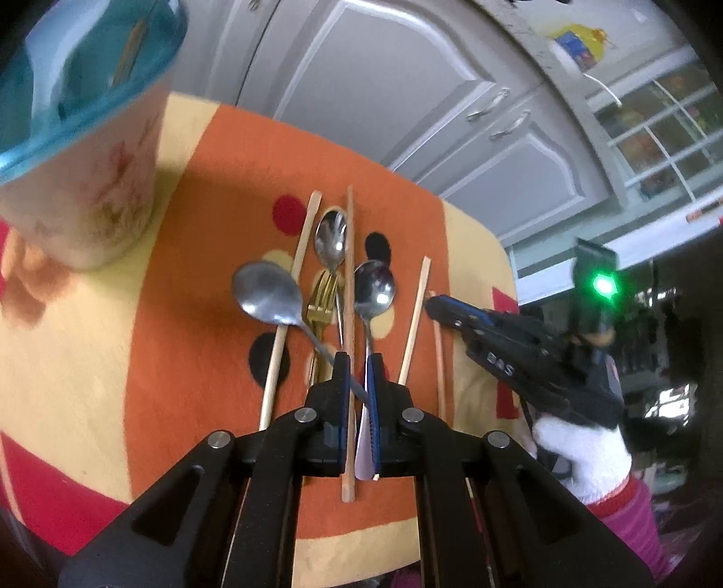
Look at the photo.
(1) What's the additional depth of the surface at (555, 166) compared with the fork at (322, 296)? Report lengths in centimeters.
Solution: 29.4cm
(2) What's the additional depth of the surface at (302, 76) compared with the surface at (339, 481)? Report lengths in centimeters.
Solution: 21.9cm
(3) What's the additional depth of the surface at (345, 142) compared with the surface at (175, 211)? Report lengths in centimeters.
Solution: 38.2cm
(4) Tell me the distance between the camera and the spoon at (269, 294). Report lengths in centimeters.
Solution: 16.3cm
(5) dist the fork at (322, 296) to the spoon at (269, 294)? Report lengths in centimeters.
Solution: 4.2cm
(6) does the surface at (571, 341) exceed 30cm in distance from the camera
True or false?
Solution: False
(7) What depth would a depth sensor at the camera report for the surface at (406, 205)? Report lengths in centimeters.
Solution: 27.4cm
